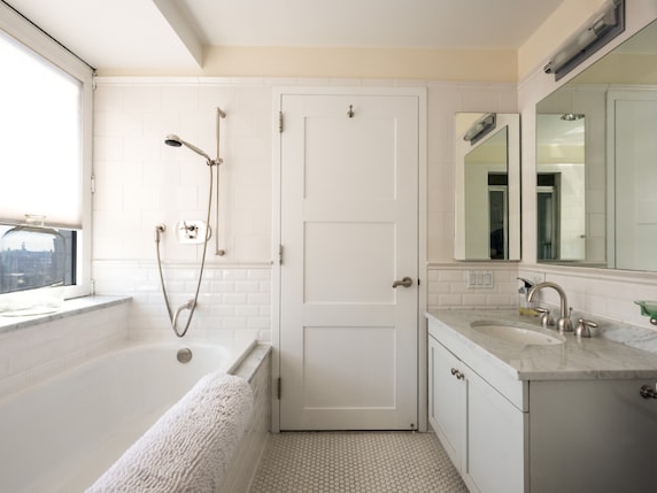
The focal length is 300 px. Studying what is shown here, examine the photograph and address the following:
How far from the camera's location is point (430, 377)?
1.88m

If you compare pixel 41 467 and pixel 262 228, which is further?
pixel 262 228

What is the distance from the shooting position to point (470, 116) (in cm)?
198

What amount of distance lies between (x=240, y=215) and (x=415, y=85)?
144 cm

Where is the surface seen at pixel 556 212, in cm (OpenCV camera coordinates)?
(128, -19, 166)

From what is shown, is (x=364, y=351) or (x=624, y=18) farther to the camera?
(x=364, y=351)

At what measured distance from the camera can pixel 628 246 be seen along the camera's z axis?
1.25 meters

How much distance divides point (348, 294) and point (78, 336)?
1513 mm

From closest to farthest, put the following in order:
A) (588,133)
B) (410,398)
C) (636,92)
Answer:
(636,92)
(588,133)
(410,398)

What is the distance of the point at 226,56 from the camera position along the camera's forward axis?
201 centimetres

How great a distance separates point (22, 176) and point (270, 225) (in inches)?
50.0

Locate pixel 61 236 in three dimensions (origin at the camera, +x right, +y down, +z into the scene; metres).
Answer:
(-1.55, -0.06, 1.81)

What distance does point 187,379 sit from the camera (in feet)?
6.08

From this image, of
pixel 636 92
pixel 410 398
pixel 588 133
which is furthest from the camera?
pixel 410 398

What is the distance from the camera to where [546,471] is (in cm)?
100

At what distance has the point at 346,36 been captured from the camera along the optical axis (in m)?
1.90

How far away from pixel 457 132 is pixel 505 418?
5.45 feet

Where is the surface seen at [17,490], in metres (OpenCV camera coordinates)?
(-1.16, 0.91, 1.17)

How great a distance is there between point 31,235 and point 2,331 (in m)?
0.58

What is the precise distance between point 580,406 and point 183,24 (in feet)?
8.51

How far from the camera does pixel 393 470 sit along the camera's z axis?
5.30ft

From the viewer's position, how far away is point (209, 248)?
2.01 meters
